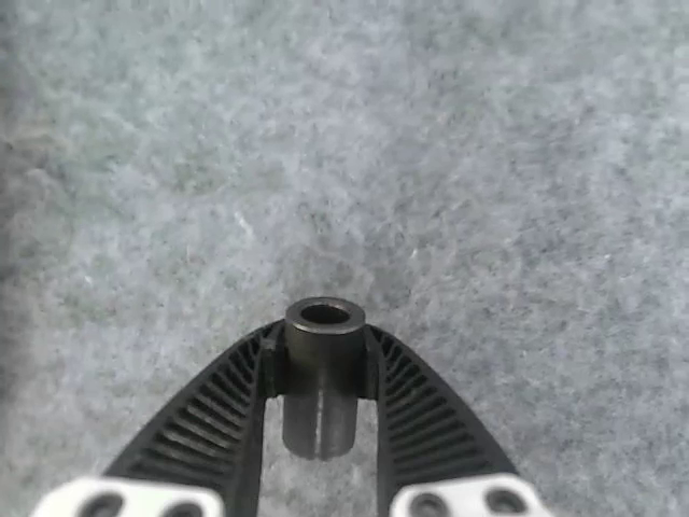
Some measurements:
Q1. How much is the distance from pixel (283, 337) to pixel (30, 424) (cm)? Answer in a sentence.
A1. Between pixel (283, 337) and pixel (30, 424), the distance is 8.1 cm.

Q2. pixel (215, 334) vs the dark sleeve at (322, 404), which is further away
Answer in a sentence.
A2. Of pixel (215, 334) and the dark sleeve at (322, 404), the one with the larger depth is pixel (215, 334).

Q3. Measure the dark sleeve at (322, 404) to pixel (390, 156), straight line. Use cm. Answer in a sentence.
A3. A straight line from the dark sleeve at (322, 404) to pixel (390, 156) would be 6.9 cm long.

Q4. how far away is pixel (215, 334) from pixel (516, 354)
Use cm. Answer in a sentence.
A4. distance from pixel (516, 354) to pixel (215, 334) is roughly 8.4 cm

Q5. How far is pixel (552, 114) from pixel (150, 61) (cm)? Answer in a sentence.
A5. Measured in 3D, the distance from pixel (552, 114) to pixel (150, 61) is 11.4 cm.

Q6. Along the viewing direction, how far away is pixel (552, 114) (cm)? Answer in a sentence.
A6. The camera sees pixel (552, 114) at a depth of 13.6 cm.

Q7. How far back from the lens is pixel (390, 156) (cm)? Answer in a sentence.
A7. Pixel (390, 156) sits 13.6 cm from the camera.

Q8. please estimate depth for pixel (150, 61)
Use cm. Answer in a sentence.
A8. The camera is separated from pixel (150, 61) by 13.7 cm.

